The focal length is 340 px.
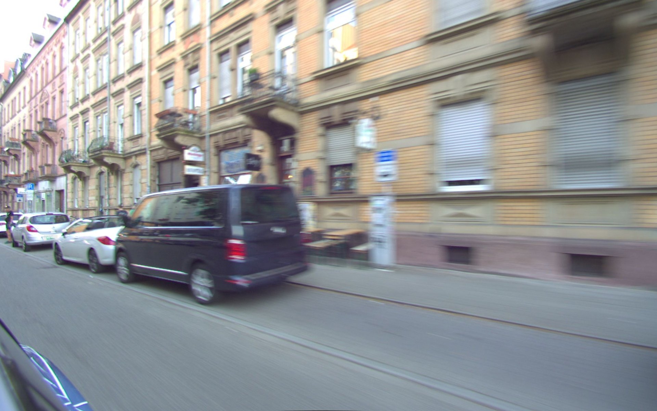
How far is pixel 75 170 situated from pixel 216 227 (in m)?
22.2

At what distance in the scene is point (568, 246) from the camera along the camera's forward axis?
6194 millimetres

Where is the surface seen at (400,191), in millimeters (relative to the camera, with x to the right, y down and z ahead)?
(1890, -313, 8346)

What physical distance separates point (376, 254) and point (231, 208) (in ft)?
15.2

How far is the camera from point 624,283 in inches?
225

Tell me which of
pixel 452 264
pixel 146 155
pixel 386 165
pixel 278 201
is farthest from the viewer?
pixel 146 155

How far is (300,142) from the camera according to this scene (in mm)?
10588

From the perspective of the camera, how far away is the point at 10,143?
122ft

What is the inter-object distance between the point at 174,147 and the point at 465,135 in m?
11.9

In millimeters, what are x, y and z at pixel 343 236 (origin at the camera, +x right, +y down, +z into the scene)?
(475, 762, 8231)

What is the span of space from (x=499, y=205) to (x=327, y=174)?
479cm

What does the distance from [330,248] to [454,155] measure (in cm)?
383

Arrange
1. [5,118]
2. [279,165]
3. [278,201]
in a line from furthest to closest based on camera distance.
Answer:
[5,118] → [279,165] → [278,201]

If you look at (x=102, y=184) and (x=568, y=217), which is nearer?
(x=568, y=217)

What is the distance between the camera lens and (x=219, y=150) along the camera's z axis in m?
13.5

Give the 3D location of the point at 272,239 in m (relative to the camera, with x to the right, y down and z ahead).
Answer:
(-0.83, 0.56, 5.58)

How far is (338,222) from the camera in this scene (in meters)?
9.60

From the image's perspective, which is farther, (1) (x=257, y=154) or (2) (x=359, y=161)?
(1) (x=257, y=154)

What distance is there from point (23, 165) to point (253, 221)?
42977 mm

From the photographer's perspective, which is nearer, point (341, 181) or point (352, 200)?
point (352, 200)

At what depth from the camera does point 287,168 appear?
38.1 feet

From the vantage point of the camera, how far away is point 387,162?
26.6 feet

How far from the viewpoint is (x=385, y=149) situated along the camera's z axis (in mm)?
8121
